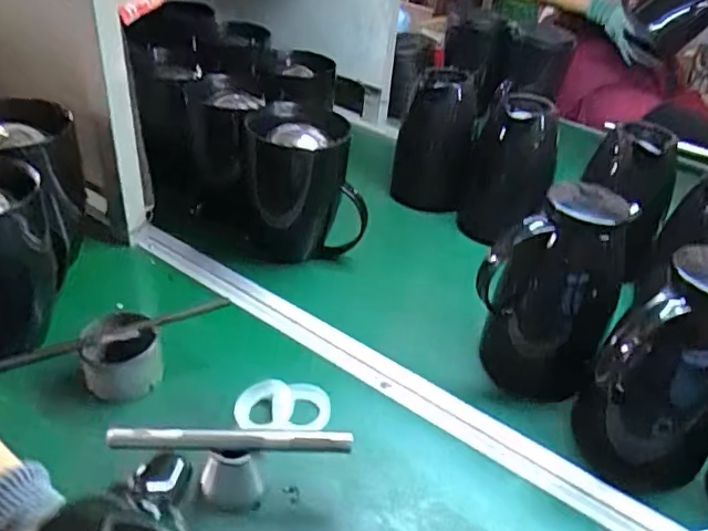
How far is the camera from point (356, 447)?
60.1cm

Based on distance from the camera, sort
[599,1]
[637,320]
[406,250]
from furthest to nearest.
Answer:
[599,1], [406,250], [637,320]

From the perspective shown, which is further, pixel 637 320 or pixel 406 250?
pixel 406 250

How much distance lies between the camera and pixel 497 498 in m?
0.57

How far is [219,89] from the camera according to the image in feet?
2.91

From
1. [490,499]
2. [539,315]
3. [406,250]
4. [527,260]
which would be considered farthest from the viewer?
[406,250]

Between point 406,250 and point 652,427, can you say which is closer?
point 652,427

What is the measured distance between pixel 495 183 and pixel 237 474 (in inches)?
29.04

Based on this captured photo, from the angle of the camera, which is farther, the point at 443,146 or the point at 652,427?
the point at 443,146

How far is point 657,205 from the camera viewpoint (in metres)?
0.81

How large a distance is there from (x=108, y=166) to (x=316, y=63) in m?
0.34

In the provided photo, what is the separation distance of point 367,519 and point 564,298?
31.8 cm

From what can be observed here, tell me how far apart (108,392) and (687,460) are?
0.57 metres

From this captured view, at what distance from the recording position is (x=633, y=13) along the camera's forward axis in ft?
4.50

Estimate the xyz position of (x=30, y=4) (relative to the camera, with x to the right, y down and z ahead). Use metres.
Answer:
(-0.435, -0.350, 0.841)

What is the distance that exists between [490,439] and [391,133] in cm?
82.3

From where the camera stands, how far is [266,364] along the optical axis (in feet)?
2.23

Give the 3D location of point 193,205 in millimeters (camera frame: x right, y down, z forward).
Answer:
(-234, -88, 905)

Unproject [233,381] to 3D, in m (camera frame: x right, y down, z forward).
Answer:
(-0.128, 0.123, 0.662)

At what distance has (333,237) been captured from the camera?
86.1cm

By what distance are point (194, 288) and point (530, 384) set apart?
17.09 inches

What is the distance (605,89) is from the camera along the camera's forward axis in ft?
4.75

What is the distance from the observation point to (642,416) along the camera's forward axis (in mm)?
598
